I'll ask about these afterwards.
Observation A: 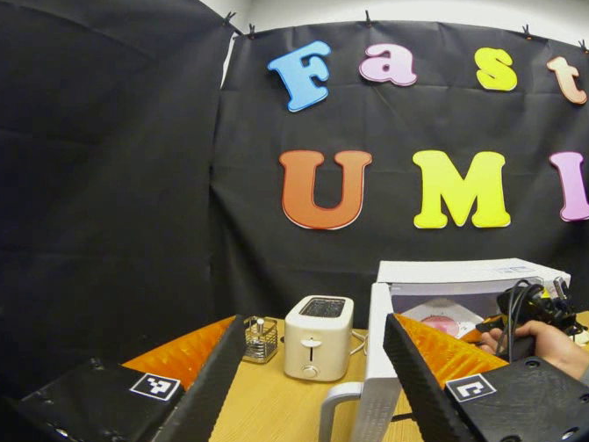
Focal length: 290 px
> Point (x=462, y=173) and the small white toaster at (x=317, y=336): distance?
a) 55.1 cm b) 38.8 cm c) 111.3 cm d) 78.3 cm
d
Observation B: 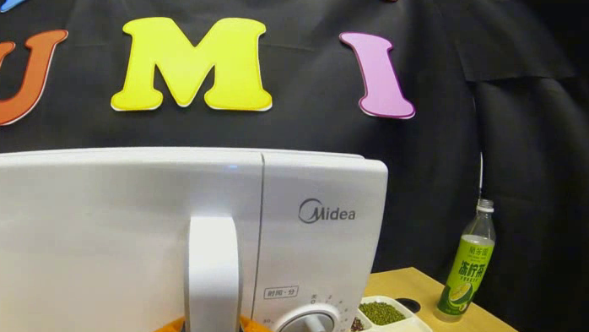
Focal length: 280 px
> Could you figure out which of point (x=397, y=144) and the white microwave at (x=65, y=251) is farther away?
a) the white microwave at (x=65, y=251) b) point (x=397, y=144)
b
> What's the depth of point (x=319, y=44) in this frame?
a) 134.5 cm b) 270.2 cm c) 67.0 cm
c
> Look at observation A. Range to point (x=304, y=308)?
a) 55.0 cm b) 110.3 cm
a
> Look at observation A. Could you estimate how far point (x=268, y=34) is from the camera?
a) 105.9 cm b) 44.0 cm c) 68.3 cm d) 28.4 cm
a
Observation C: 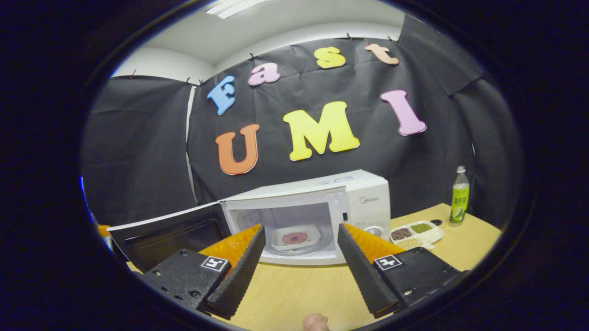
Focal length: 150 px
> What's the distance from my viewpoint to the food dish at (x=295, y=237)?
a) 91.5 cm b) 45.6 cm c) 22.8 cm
b
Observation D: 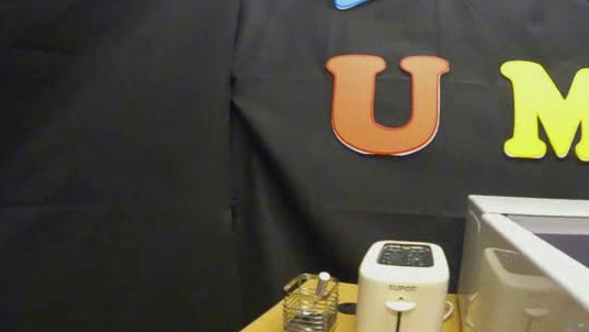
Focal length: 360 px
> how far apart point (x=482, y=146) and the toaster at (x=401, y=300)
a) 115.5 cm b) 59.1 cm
b
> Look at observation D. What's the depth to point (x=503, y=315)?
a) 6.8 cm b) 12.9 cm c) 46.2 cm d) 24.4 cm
d
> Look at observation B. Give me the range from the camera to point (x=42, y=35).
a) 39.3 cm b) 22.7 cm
a
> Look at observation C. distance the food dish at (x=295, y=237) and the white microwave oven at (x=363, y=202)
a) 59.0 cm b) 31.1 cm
b
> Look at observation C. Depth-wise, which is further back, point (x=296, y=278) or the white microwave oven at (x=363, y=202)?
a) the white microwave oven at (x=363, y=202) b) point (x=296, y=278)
b
